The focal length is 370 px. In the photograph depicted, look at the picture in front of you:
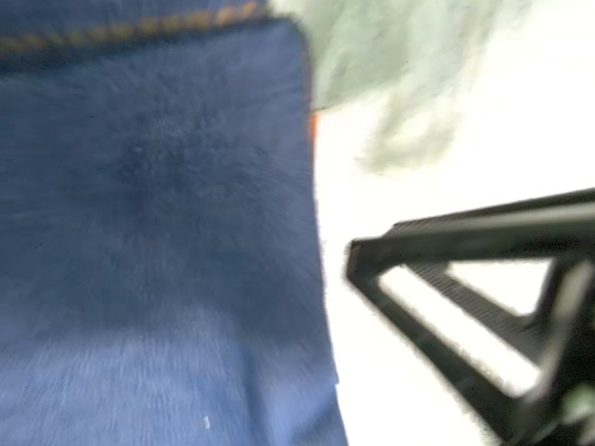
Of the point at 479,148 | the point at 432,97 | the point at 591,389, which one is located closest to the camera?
the point at 591,389

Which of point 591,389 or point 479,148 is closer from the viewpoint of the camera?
point 591,389

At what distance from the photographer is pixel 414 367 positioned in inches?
9.14

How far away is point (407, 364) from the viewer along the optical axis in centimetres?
22.8

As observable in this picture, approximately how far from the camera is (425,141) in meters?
0.20

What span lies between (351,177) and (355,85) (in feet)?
0.13

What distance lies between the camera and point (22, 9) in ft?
0.32

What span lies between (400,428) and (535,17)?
24.9cm

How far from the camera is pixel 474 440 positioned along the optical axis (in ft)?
0.93

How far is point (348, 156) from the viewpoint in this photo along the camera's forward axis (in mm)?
179

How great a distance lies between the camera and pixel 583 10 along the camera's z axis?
0.771 feet

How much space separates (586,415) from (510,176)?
189 mm

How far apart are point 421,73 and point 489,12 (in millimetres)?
53

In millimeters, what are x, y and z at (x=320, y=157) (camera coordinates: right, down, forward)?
(11, -27, 172)

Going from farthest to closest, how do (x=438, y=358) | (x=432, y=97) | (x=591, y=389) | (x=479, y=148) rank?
(x=479, y=148) > (x=432, y=97) > (x=438, y=358) > (x=591, y=389)

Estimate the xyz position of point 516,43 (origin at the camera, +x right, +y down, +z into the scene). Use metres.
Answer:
(0.124, -0.094, 0.215)

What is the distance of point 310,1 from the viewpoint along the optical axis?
157mm

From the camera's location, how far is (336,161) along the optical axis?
0.581 ft

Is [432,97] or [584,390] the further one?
[432,97]

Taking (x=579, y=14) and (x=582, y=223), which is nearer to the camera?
(x=582, y=223)

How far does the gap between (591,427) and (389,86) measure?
14.9 centimetres

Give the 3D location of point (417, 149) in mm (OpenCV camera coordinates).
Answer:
(63, -35, 197)

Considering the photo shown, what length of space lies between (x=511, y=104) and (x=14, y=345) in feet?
0.86
